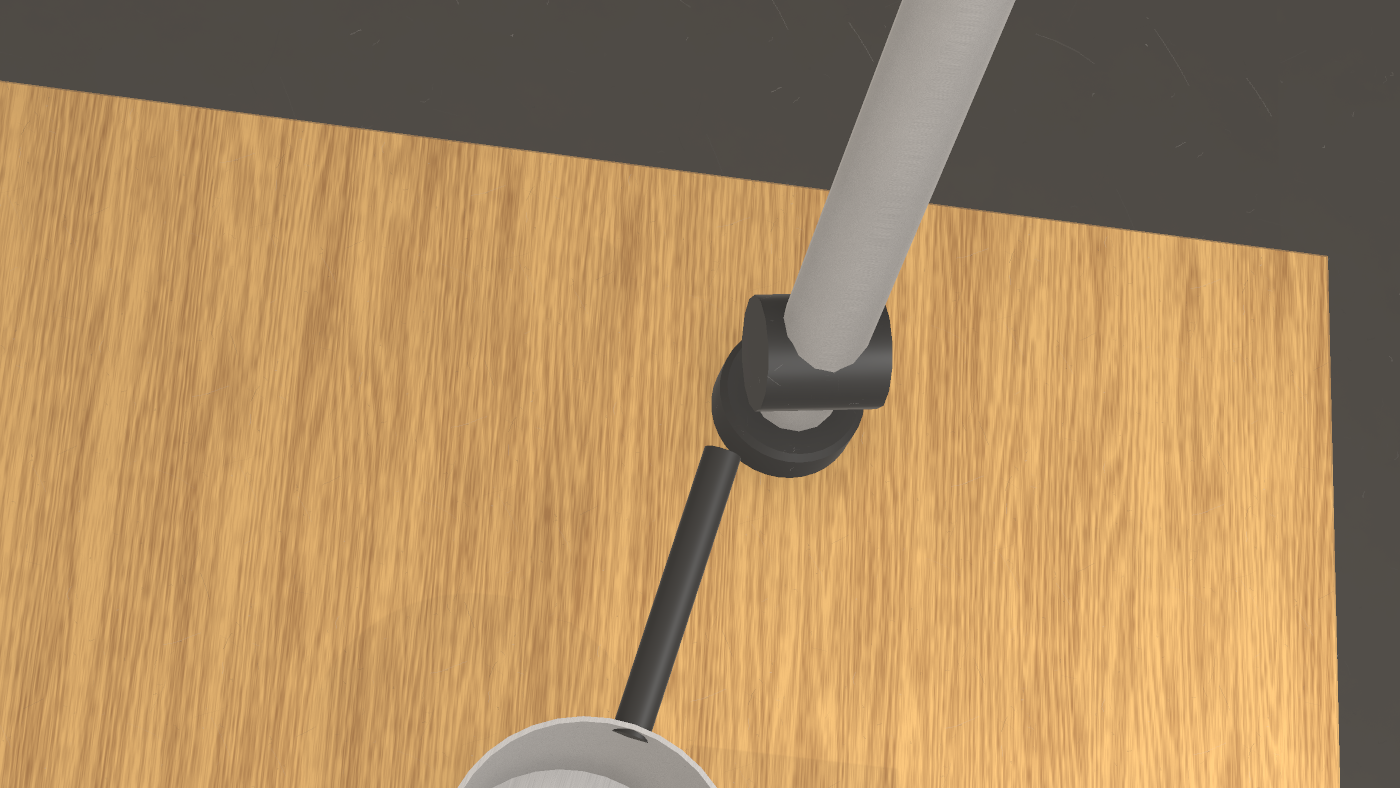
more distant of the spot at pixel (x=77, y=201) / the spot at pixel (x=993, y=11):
spot at pixel (x=77, y=201)
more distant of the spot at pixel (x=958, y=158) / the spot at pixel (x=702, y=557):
spot at pixel (x=958, y=158)
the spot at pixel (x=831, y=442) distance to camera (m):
2.0
